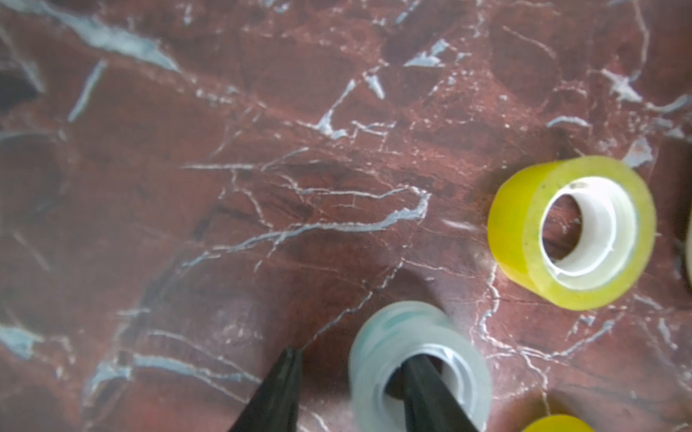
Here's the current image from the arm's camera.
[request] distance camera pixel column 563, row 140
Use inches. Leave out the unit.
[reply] 3.8
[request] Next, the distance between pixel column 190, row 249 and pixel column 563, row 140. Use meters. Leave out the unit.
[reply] 0.146
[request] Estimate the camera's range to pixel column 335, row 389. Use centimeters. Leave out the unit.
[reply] 10.1
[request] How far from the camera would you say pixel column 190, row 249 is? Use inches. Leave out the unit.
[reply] 3.6
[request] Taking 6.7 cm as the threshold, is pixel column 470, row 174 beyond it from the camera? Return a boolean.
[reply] true
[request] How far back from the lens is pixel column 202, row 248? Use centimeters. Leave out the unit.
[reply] 9.3
